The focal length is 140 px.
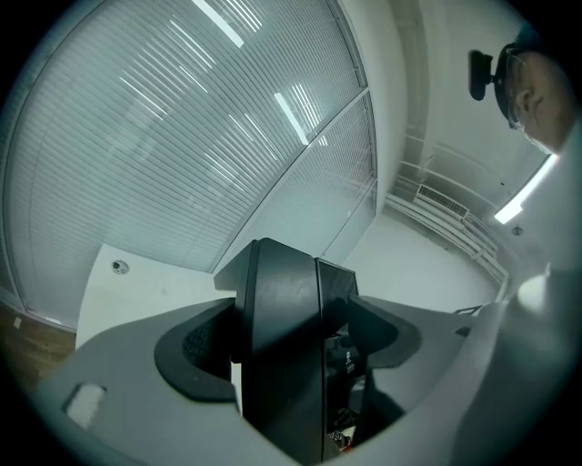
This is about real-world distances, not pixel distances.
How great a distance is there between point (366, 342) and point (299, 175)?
809 millimetres

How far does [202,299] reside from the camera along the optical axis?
0.475 meters

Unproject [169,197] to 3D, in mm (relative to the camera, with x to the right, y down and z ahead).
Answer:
(-458, -128, 404)

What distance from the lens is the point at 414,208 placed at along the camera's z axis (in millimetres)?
1908

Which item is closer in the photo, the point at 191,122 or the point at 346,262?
the point at 191,122

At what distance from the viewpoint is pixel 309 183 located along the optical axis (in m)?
0.860

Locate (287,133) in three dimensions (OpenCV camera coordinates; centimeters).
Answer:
(-2.2, -47.7, 57.9)

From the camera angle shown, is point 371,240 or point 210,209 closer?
point 210,209

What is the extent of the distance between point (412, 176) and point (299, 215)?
2.669 meters

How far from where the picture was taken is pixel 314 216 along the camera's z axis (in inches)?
42.28

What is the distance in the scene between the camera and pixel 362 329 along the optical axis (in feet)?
0.287

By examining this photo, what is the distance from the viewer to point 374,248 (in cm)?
232.8

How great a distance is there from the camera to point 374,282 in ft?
6.889

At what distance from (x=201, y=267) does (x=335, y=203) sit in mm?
1121

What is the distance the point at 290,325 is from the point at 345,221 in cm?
158.5

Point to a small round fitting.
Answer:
[119, 266]

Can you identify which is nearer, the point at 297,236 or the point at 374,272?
the point at 297,236

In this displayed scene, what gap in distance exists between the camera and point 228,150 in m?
0.466
